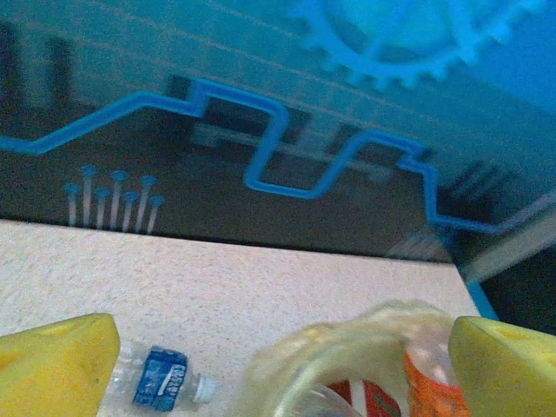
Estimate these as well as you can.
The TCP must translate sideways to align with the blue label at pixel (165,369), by 13.4 cm to the left.
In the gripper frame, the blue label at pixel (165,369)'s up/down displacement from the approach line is 26.8 cm down.
